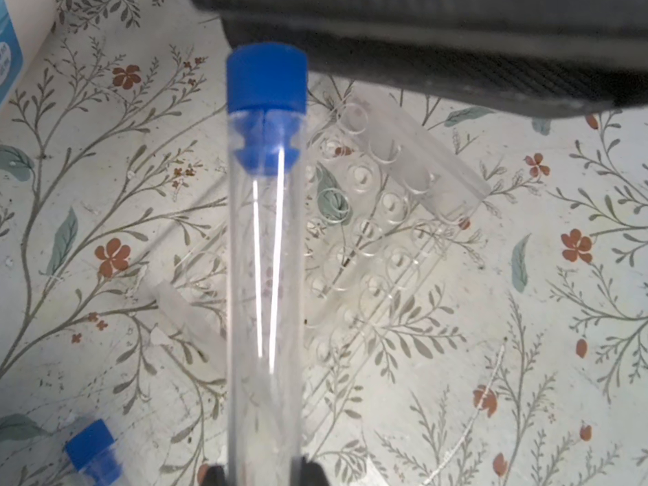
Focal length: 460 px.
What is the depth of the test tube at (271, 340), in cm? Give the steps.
True size ≈ 1.4 cm
Edge pixels: (229, 340), (301, 340)
Apparent size = 301 − 229 = 72 px
Depth = focal length × true size ÷ apparent size = 460 × 1.4 ÷ 72 = 8.9 cm
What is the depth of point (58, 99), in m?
0.226
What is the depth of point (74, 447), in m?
0.168
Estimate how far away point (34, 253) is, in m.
0.199
